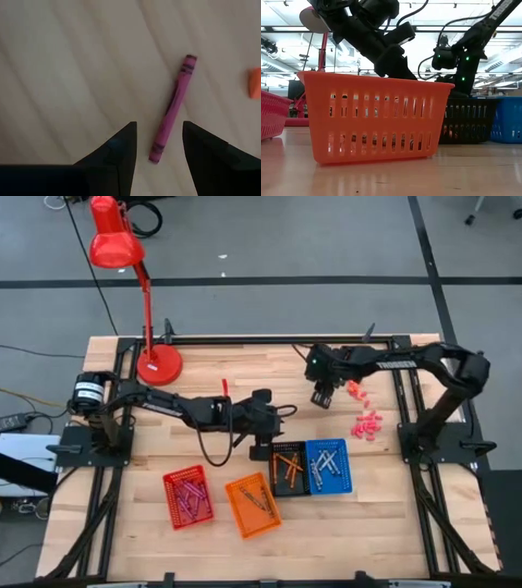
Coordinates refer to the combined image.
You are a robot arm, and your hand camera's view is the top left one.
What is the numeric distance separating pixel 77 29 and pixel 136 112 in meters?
0.07

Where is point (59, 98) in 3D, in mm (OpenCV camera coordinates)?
(-48, 0, 123)

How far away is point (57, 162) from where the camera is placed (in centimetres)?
12.5

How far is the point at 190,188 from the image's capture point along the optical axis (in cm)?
13.6

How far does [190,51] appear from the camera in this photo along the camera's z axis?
0.13 meters

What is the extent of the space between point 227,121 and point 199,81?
4.1cm

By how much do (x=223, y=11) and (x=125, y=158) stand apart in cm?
13.5

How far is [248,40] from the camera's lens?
13.6 centimetres

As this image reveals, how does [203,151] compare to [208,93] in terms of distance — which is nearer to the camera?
[203,151]

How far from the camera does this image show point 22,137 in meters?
0.12

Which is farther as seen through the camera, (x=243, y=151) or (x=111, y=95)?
(x=111, y=95)

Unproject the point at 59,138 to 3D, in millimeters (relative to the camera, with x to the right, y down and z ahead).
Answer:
(-48, 27, 124)

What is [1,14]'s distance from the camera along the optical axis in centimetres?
11.8

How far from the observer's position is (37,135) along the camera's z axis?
0.12 metres

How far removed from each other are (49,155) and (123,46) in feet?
0.30

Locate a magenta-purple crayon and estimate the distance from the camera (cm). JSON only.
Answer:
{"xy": [173, 115], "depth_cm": 12.7}

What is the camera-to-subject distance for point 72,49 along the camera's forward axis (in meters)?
0.12
